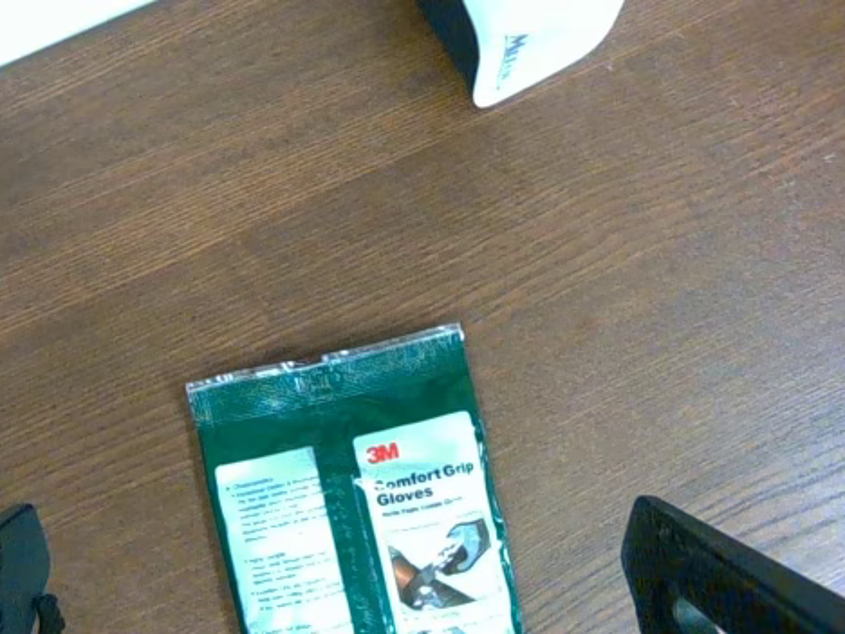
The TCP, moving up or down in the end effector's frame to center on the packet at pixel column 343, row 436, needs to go 11 centimeters down.
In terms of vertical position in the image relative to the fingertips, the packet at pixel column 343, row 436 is further up.
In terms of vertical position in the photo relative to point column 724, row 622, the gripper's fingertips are further up.
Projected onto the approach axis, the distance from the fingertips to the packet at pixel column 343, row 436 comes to 17 centimeters.
